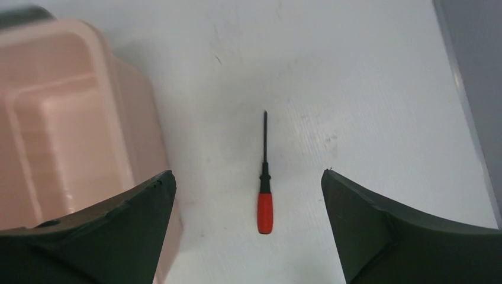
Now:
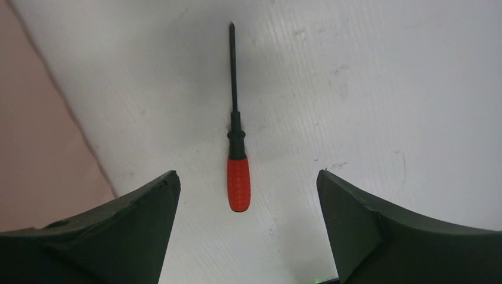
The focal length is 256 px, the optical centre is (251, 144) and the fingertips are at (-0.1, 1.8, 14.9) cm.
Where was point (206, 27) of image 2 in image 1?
[251, 113]
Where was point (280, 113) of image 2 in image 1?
[294, 164]
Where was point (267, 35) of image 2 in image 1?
[285, 118]
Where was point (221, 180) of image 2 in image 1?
[253, 211]
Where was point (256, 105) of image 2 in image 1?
[278, 159]
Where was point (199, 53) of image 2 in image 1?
[245, 127]
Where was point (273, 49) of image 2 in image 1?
[289, 126]
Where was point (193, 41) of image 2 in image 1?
[243, 121]
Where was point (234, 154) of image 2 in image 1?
[263, 189]
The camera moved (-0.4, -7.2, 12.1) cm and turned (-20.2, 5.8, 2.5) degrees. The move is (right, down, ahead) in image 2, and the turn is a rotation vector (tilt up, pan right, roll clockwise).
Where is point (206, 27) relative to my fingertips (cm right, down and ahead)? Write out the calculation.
Same point in image 1: (251, 113)
Lens distortion: small
With the camera's turn undone = (251, 113) rotated by (20.2, -5.8, -2.5) degrees = (220, 13)
Disparity in x = 220 - 206 = 14 px
Pixels from centre = 220 - 251 = -31 px
Depth = (focal length × move right - pixels from centre × move ahead) / disparity = (256 × (-0.4) - (-31) × 12.1) / 14 = (-102.4 - (-375.1)) / 14 = 272.7 / 14 = 19.5 cm
Right of the camera = (x - centre x) × depth / focal length = (206 - 251) × 19.5 / 256 = -3.4 cm
Down from the camera = (y - centre y) × depth / focal length = (27 - 144) × 19.5 / 256 = -8.9 cm
From the fingertips = (right, down, depth) - fingertips = (-3.4, -8.9, 19.5) - (-0.1, 1.8, 14.9) = (-3.3, -10.7, 4.6) cm
If I closed now, would that point be between the fingertips? no
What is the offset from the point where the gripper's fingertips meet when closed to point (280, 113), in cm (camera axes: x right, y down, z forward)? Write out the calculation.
Same point in image 1: (294, 164)
Lens distortion: small
With the camera's turn undone = (294, 164) rotated by (20.2, -5.8, -2.5) degrees = (267, 71)
Disparity in y = 71 - 113 = -42 px
Pixels from centre = 71 - 144 = -73 px
Depth = (focal length × move down - pixels from centre × move ahead) / disparity = (256 × (-7.2) - (-73) × 12.1) / (-42) = (-1843.2 - (-883.3)) / (-42) = -959.9 / (-42) = 22.9 cm
Right of the camera = (x - centre x) × depth / focal length = (280 - 251) × 22.9 / 256 = 2.6 cm
Down from the camera = (y - centre y) × depth / focal length = (113 - 144) × 22.9 / 256 = -2.8 cm
From the fingertips = (right, down, depth) - fingertips = (2.6, -2.8, 22.9) - (-0.1, 1.8, 14.9) = (2.7, -4.6, 8.0) cm
If I closed now, would that point be between the fingertips? no
